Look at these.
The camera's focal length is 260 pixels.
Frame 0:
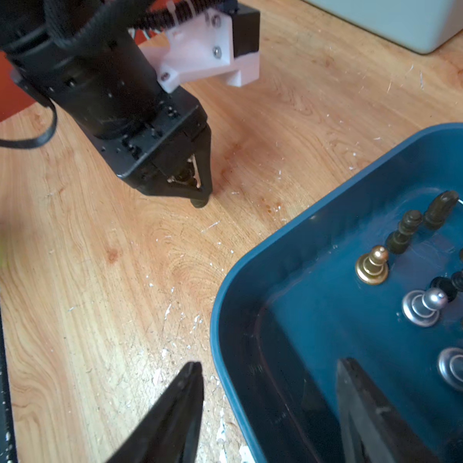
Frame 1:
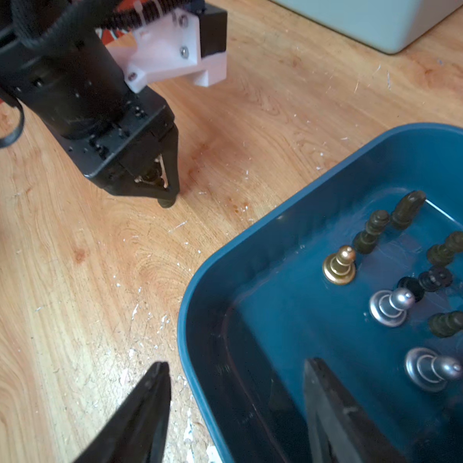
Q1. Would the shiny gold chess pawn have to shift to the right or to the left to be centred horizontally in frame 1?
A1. left

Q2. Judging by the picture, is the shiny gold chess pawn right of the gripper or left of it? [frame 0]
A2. right

